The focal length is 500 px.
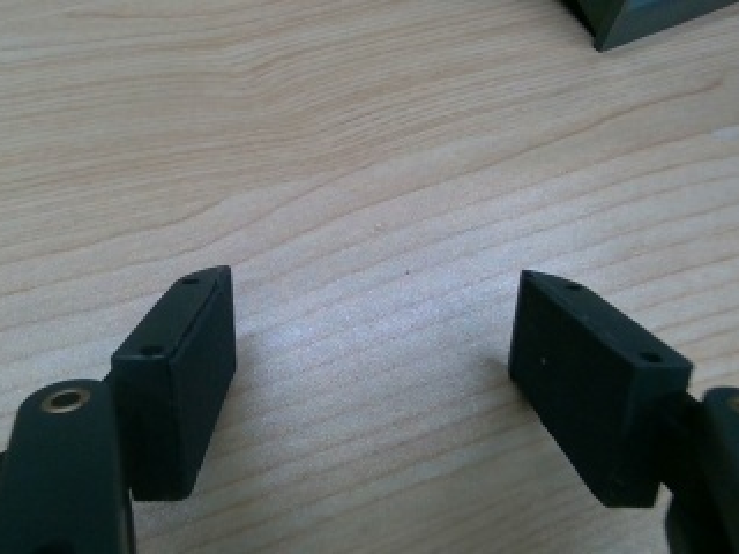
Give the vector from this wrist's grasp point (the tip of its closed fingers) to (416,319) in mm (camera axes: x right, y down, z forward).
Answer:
(11, 2, 1)

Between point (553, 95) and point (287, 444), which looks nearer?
point (287, 444)

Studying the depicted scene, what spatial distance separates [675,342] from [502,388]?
0.138ft

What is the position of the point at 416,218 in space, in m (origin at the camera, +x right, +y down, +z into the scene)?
(0.012, -0.015, 0.129)

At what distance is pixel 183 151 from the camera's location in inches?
5.30

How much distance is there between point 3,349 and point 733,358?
0.525 ft

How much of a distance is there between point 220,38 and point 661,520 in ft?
0.561

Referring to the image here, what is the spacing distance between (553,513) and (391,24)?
151 millimetres

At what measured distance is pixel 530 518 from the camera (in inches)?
3.77

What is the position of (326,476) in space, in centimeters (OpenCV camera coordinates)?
(-0.8, 3.9, 9.6)

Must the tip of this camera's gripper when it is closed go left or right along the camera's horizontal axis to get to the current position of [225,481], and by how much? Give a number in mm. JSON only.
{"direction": "left", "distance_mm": 27}

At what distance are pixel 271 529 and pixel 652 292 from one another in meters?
0.100

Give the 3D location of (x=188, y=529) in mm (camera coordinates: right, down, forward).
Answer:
(-33, 47, 89)

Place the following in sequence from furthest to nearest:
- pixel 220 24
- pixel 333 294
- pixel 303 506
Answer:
pixel 220 24, pixel 333 294, pixel 303 506

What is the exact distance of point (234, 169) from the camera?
133mm

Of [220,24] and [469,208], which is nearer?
[469,208]

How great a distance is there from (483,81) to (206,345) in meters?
0.122

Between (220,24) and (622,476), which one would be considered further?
(220,24)

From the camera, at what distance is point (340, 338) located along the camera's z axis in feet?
0.364

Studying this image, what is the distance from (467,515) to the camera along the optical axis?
95 millimetres

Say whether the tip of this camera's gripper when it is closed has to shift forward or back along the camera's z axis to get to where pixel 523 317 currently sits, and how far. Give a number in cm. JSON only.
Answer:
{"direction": "back", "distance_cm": 2.4}

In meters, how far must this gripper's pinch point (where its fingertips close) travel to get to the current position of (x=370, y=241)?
0.020

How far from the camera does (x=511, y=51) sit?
0.544 ft

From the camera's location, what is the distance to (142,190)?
127mm

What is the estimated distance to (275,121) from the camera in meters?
0.143

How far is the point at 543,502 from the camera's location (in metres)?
0.098

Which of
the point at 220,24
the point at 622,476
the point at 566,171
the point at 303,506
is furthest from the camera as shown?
the point at 220,24
